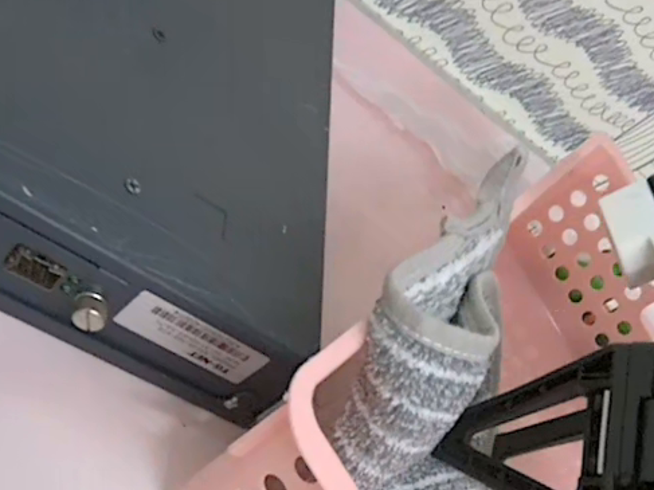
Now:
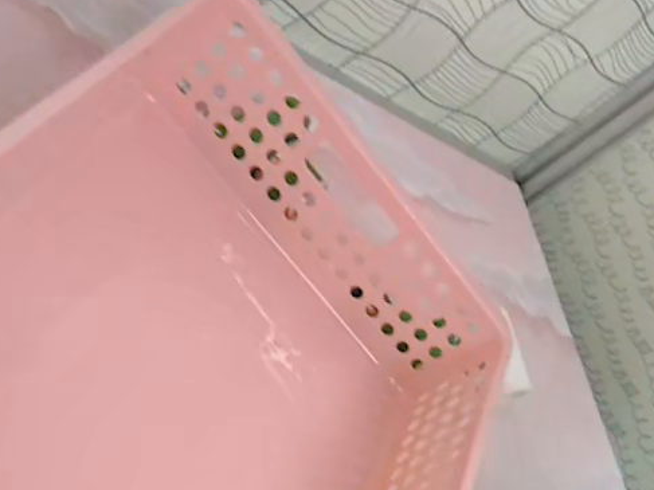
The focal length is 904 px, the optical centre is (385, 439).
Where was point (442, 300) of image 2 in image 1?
out of view
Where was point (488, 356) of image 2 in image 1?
out of view
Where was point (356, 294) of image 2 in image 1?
out of view
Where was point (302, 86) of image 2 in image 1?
out of view
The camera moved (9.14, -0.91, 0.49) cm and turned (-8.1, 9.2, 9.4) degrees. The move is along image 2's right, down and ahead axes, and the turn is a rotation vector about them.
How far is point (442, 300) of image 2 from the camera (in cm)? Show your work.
In image 1: out of view, so can't triangulate
Depth ~ 55.1 cm
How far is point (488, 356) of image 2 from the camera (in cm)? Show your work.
In image 1: out of view, so can't triangulate
Depth ~ 55.9 cm
